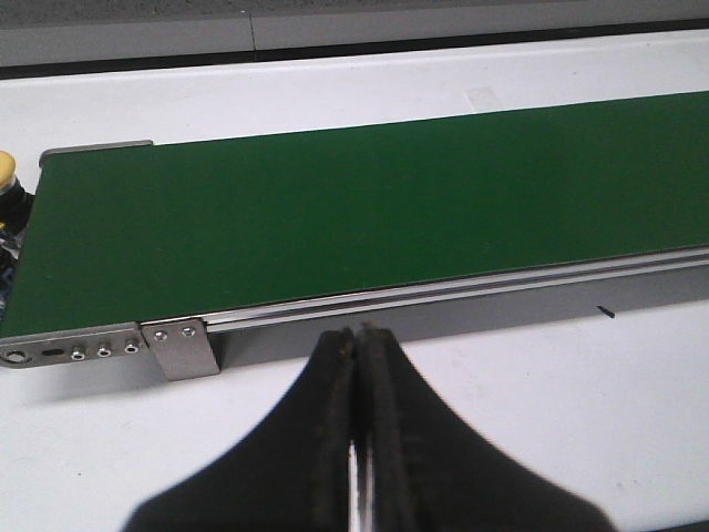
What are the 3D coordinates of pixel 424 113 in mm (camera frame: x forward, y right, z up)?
(538, 69, 126)

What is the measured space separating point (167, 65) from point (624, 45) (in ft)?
1.654

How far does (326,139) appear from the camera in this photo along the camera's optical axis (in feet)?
1.338

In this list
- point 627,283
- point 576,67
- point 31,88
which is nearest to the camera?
point 627,283

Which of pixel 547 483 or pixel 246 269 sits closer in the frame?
pixel 547 483

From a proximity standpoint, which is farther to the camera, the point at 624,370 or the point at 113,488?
the point at 624,370

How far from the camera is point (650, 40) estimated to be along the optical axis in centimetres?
62.7

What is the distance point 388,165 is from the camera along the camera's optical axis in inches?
15.43

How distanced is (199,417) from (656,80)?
1.818 feet

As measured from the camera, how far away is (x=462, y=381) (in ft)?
1.199

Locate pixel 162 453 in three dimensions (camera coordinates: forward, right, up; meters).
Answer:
(0.332, -0.117, -0.129)

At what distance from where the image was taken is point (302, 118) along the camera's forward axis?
0.530 meters

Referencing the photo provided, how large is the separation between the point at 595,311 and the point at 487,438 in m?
0.132

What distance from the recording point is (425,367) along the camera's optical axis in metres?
0.371

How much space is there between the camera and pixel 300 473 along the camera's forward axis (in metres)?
0.067

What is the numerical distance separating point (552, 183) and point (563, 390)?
0.463 feet

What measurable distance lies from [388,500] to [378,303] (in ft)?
0.862

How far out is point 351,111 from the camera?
538mm

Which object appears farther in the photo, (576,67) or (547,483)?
(576,67)

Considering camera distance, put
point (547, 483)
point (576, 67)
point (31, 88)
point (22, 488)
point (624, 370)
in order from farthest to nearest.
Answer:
point (576, 67) → point (31, 88) → point (624, 370) → point (22, 488) → point (547, 483)

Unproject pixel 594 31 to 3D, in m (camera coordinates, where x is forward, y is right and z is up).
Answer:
(0.630, 0.275, 0.241)

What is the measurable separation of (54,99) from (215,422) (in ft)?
1.243

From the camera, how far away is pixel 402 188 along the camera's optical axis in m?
0.377
